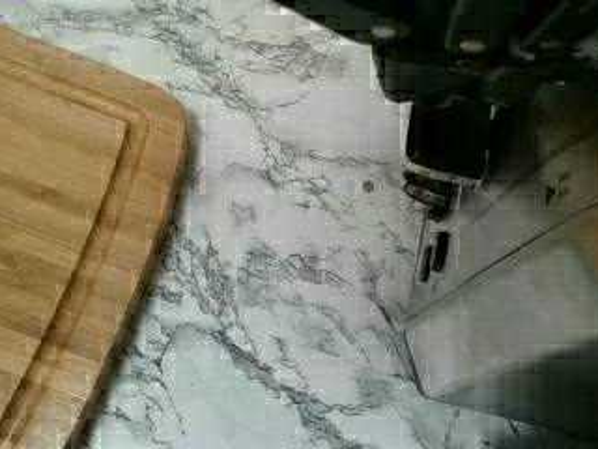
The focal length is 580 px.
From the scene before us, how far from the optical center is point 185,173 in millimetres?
284

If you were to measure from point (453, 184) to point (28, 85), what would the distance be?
0.19 meters

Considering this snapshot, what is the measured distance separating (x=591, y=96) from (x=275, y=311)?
0.17 metres

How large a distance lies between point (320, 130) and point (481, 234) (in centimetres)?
14.0

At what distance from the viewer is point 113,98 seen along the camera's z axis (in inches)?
10.72

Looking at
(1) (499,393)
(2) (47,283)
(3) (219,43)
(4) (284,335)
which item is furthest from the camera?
(3) (219,43)

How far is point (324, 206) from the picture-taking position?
285 mm

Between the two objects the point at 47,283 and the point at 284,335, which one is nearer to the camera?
the point at 47,283

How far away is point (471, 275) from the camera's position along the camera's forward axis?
17.6cm

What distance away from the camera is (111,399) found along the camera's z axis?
0.802 feet

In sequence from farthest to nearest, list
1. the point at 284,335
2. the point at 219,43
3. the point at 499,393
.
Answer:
the point at 219,43, the point at 284,335, the point at 499,393

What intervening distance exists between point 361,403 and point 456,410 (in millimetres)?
43

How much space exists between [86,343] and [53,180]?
2.84 inches

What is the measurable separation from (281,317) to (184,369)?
4.7 cm

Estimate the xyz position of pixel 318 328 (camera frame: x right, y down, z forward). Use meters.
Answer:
(0.009, 0.047, 0.264)

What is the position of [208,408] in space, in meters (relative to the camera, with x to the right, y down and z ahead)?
(-0.038, 0.077, 0.247)

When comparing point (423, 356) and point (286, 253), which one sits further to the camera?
point (286, 253)

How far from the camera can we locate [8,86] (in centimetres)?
26.8

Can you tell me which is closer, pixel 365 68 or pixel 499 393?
pixel 499 393

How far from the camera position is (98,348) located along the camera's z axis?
0.23 meters

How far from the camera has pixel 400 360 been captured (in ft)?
0.86

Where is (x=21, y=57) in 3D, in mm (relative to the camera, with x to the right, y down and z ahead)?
(-127, -77, 274)

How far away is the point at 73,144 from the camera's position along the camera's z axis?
0.860 feet
